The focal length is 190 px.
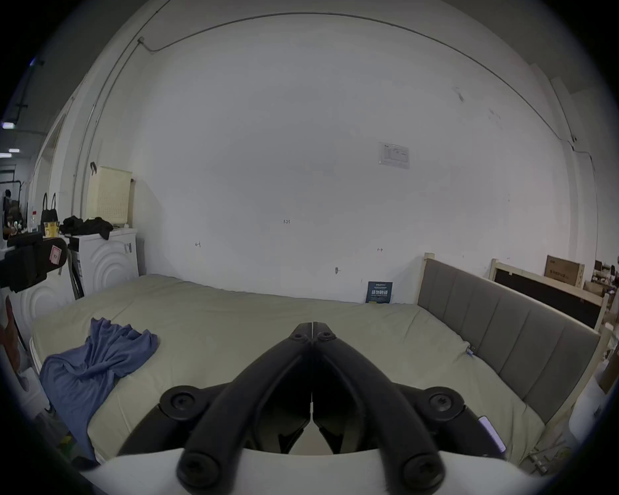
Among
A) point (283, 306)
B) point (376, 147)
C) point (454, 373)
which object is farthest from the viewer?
point (376, 147)

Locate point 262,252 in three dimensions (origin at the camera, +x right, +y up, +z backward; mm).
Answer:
(-301, -31, -1180)

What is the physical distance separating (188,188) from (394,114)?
1.57 meters

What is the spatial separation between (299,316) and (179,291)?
75.5cm

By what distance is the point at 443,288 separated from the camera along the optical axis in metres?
0.83

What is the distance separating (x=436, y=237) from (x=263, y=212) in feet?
3.92

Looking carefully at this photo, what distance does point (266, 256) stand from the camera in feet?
3.88

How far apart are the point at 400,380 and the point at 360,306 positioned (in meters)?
0.60

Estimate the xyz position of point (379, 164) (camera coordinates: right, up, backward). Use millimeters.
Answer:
(448, 534, -1086)

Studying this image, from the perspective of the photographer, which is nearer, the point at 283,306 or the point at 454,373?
the point at 454,373

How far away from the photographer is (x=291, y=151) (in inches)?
42.99

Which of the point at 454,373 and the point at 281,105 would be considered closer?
the point at 454,373

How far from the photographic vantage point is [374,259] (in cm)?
116.8

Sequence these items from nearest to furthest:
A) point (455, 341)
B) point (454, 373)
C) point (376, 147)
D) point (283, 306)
1. point (454, 373)
2. point (455, 341)
3. point (283, 306)
4. point (376, 147)

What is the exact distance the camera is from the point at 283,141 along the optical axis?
108.3 cm

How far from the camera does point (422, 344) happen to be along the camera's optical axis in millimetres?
626

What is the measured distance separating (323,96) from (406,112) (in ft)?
2.00

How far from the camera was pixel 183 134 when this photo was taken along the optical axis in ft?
3.55

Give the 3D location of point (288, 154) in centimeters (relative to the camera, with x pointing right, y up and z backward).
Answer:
(-13.2, 58.8, -109.5)

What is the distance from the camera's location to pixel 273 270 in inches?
46.92

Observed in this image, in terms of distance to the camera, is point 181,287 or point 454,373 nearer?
point 454,373

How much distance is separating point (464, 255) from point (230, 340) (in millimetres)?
1624

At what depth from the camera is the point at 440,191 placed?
109.1 cm
